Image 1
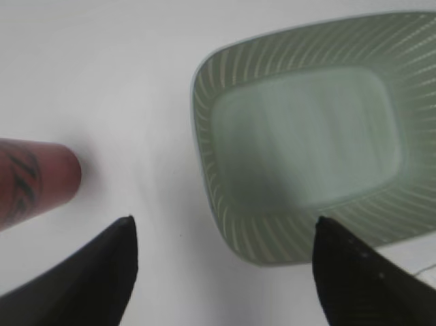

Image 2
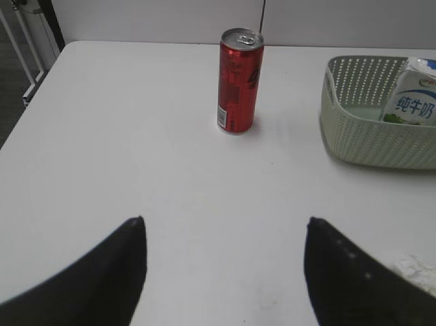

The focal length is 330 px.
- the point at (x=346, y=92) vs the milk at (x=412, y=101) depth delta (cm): 7.8
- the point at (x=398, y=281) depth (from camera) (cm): 7.9
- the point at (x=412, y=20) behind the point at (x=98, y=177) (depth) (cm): 21.7
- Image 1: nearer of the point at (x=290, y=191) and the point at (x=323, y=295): point at (x=323, y=295)
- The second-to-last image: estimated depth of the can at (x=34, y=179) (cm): 21.8
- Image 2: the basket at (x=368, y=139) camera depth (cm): 42.2
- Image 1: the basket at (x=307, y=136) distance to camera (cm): 30.9
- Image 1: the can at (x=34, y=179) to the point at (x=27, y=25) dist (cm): 16.8
